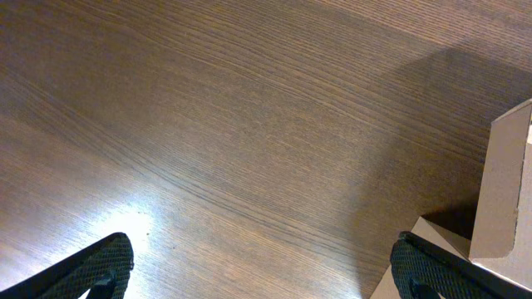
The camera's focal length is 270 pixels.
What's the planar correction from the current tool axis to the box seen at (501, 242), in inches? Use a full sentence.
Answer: The gripper should go 6.5 inches to the right and 2.7 inches down.
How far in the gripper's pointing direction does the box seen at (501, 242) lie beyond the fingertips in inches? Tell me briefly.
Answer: That'd be 2.7 inches.
